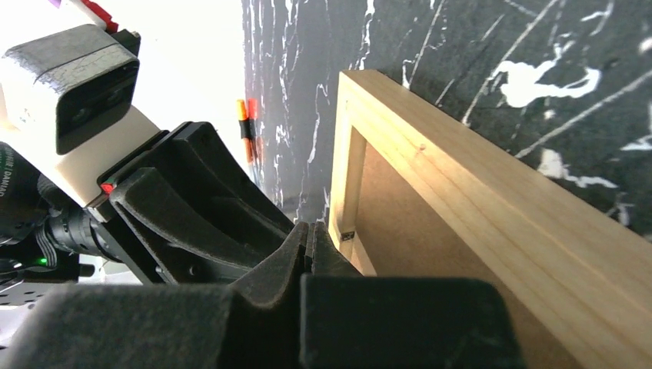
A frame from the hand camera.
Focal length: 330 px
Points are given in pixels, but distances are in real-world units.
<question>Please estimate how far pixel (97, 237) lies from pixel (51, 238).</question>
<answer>0.046 m</answer>
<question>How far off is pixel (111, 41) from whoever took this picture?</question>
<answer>0.137 m</answer>
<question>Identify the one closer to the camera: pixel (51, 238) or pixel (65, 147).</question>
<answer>pixel (65, 147)</answer>
